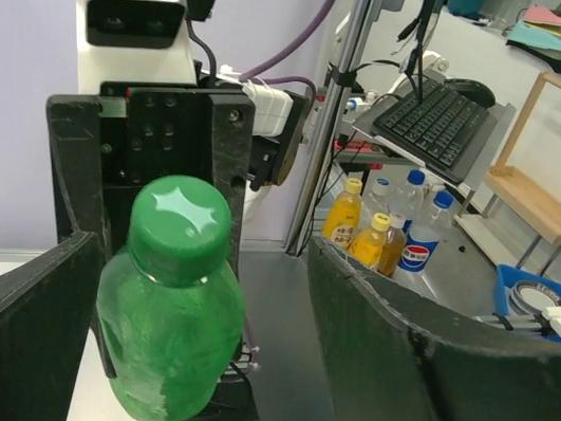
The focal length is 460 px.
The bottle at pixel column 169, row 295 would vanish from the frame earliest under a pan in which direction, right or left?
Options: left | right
right
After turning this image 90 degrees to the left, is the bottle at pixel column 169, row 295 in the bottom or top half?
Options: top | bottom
bottom
